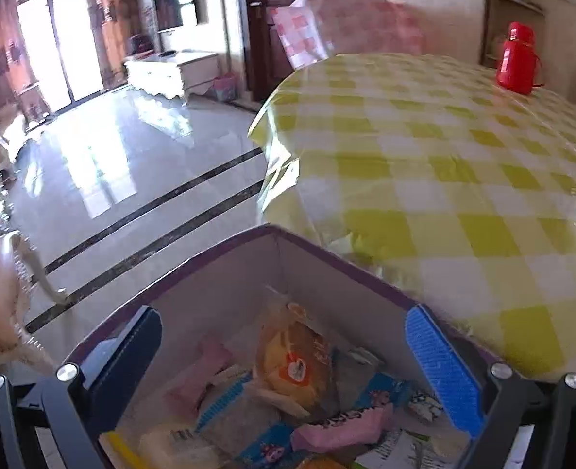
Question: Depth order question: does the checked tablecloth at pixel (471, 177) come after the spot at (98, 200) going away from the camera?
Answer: No

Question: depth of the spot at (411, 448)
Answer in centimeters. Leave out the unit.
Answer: 18.3

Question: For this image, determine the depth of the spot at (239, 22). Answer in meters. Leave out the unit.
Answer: 2.212

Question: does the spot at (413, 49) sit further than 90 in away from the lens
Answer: No

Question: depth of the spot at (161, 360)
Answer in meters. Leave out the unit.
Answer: 0.257

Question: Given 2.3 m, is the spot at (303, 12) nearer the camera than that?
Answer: Yes

